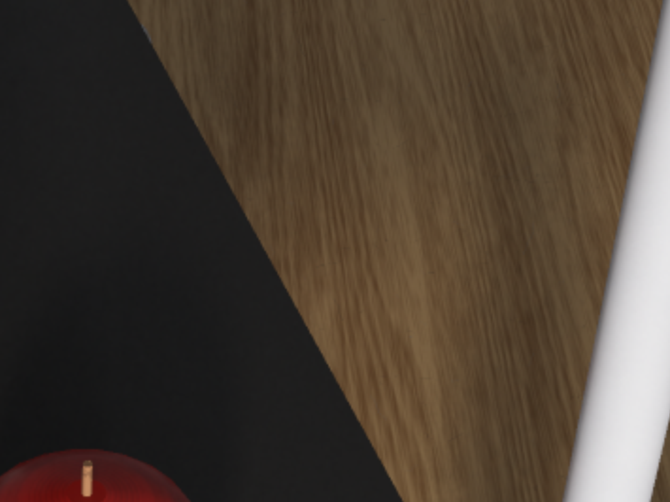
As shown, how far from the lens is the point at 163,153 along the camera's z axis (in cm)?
85.3

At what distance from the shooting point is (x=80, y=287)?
79.4 centimetres

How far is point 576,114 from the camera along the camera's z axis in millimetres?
1448

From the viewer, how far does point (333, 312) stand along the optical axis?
1.292 m

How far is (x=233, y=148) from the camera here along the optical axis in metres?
1.394

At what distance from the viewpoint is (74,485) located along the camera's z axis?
2.080 ft

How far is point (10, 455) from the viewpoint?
0.732 meters

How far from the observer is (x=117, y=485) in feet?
2.089

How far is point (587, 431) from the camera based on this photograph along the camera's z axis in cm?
57.9
